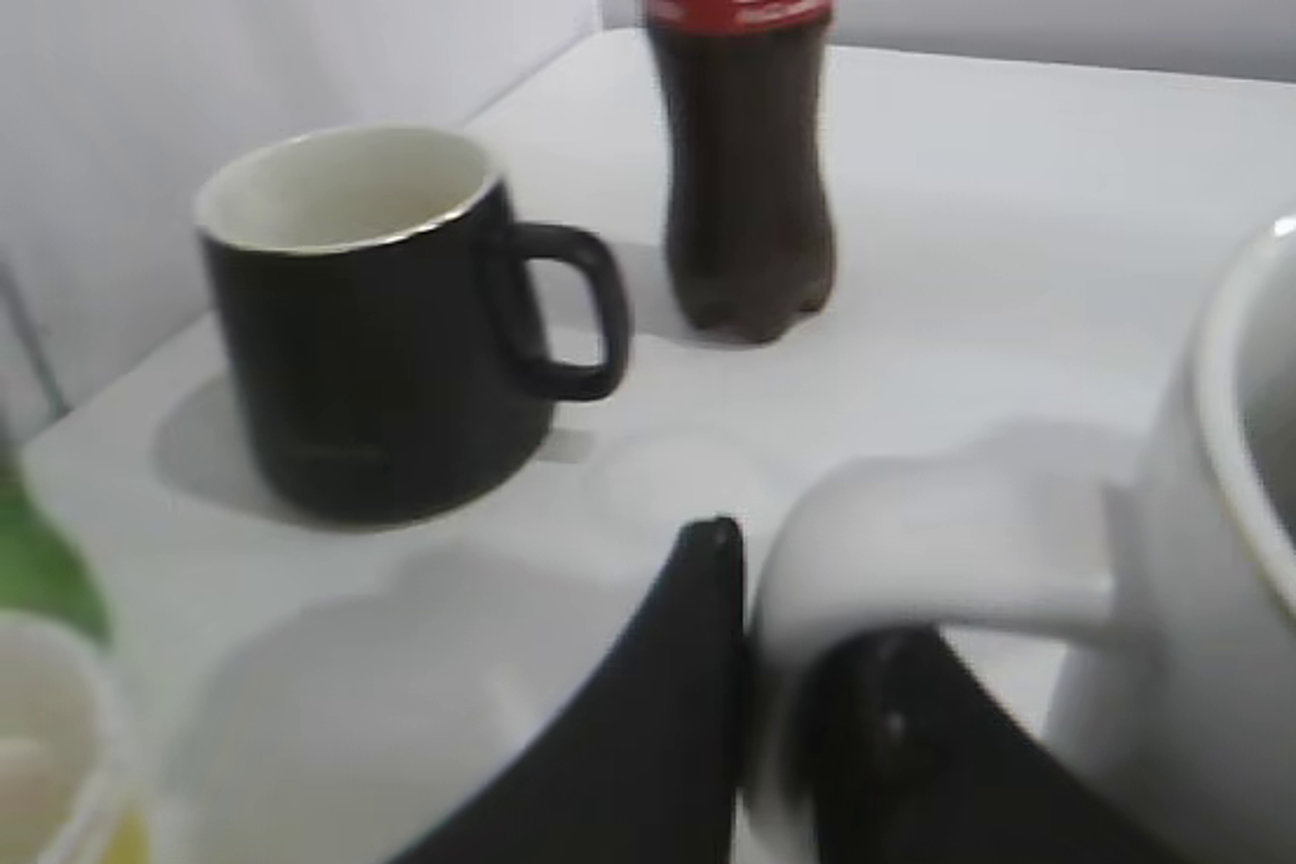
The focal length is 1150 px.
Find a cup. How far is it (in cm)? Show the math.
Location: (399, 378)
Endpoints: (229, 359), (616, 262)
Apparent size = √((616 - 229)² + (359 - 262)²) = 399 px
Actual size ≈ 10.6 cm
Distance from the camera = focal length · actual size / apparent size = 1150 · 10.6 / 399 = 30.6 cm
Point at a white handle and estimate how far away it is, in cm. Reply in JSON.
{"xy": [950, 542], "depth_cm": 8.9}
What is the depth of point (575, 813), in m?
0.069
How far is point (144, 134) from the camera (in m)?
0.394
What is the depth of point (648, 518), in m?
0.327
